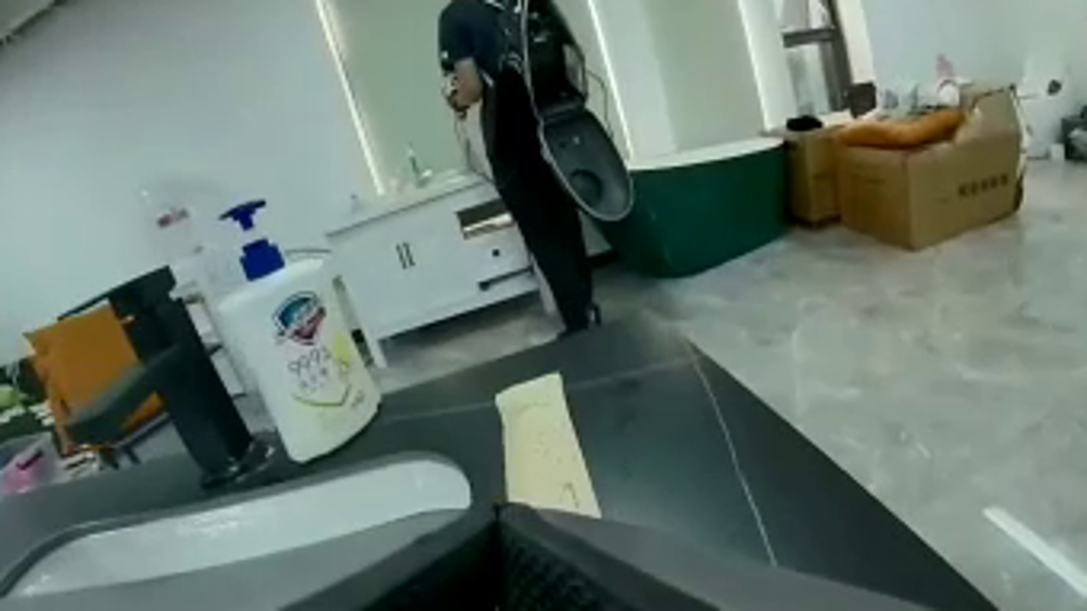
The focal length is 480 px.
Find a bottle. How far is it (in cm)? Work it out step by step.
Position in the image: (302, 363)
Edge pixels: (233, 353), (336, 301)
Apparent size = √((336 − 233)² + (353 − 301)²) = 115 px
Real size ≈ 9.0 cm
Distance from the camera = focal length × real size / apparent size = 480 × 9.0 / 115 = 37.6 cm
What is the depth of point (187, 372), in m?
0.35
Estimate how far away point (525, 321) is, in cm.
247.6
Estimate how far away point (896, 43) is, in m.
2.70
